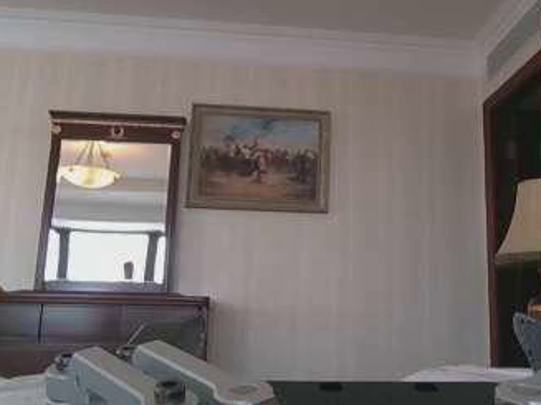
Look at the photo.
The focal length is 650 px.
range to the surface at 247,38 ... 3.81 m
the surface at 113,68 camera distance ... 3.76 m
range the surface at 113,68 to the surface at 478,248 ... 2.33 m
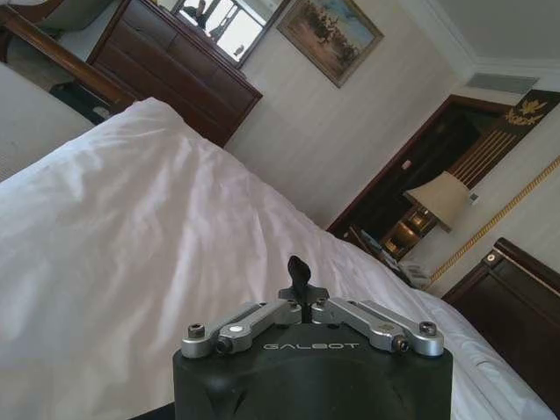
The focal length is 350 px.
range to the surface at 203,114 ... 2.72 m
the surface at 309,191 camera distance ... 3.67 m
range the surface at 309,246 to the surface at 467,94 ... 2.90 m
